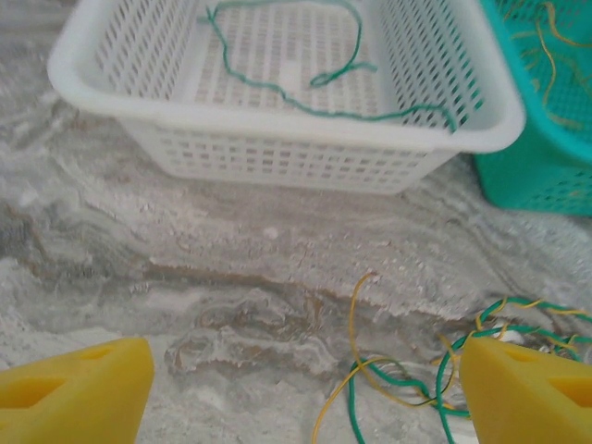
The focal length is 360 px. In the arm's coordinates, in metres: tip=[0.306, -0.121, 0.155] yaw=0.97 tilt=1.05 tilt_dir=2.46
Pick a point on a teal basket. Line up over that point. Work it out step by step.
Teal basket: pixel (543, 173)
Spot straight below the gripper: (270, 417)
Offset right in the image: about 0.169 m
Offset up in the image: about 0.140 m
Image right, in the arm's axes = (cos(yaw), sin(yaw)) = (cos(0.97), sin(0.97)) = (0.565, 0.825)
Image up, in the arm's axes = (-sin(yaw), cos(yaw)) = (-0.825, 0.565)
Move = offset right * image right + offset up * image up = 0.169 * (0.565, 0.825) + 0.140 * (-0.825, 0.565) = (-0.020, 0.219) m
Target = tip + move = (0.306, -0.121) + (-0.020, 0.219) = (0.286, 0.098) m
Length of the move = sqrt((-0.020)^2 + 0.219^2) = 0.220 m
Lined up before moving (within 0.02 m)? 0.220 >= 0.02, so no
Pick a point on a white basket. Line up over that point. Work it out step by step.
White basket: pixel (139, 62)
Spot straight below the gripper: (270, 417)
Offset right in the image: about -0.111 m
Offset up in the image: about 0.213 m
Image right, in the arm's axes = (cos(yaw), sin(yaw)) = (cos(0.97), sin(0.97)) = (0.565, 0.825)
Image up, in the arm's axes = (-sin(yaw), cos(yaw)) = (-0.825, 0.565)
Move = offset right * image right + offset up * image up = -0.111 * (0.565, 0.825) + 0.213 * (-0.825, 0.565) = (-0.238, 0.029) m
Target = tip + move = (0.306, -0.121) + (-0.238, 0.029) = (0.068, -0.092) m
Length of the move = sqrt((-0.238)^2 + 0.029^2) = 0.240 m
Lined up before moving (within 0.02 m)? 0.240 >= 0.02, so no
